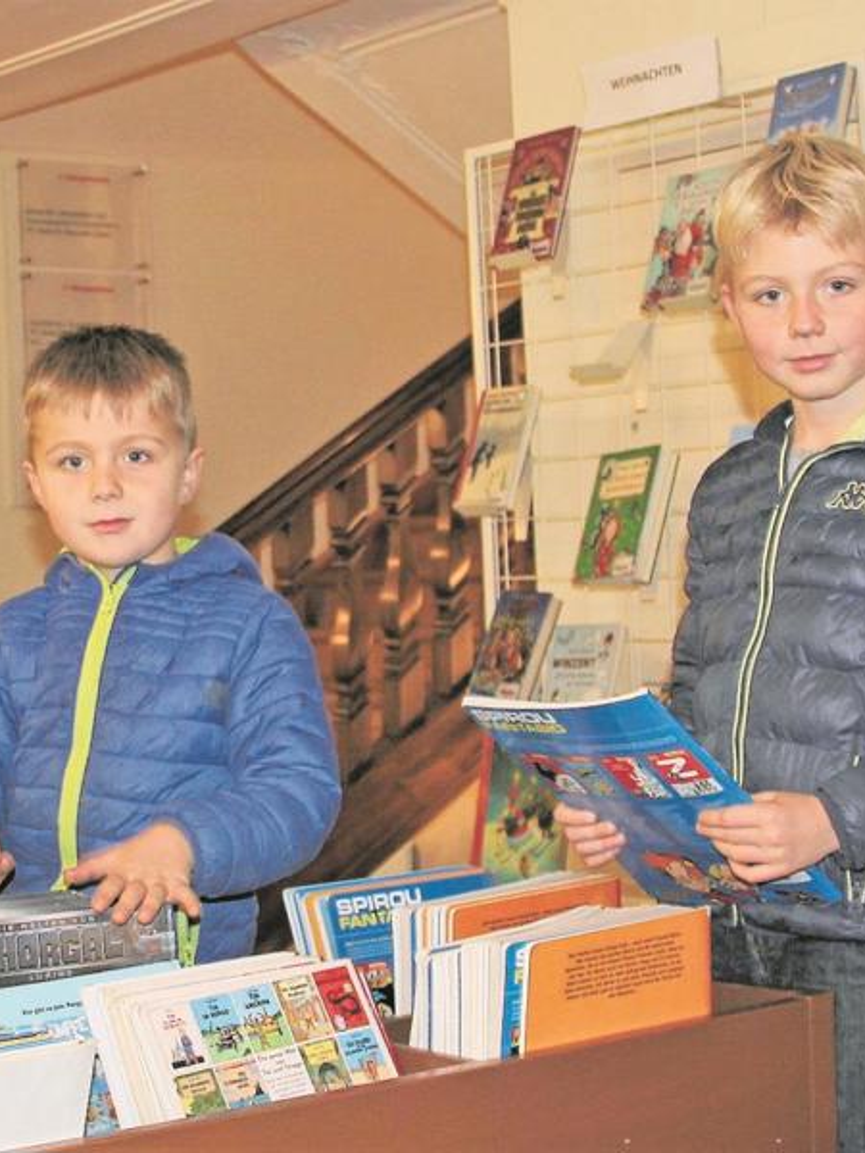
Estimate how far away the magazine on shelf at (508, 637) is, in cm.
390.6
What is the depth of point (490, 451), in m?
3.96
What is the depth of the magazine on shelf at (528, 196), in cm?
387.9
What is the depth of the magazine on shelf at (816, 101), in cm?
343.2
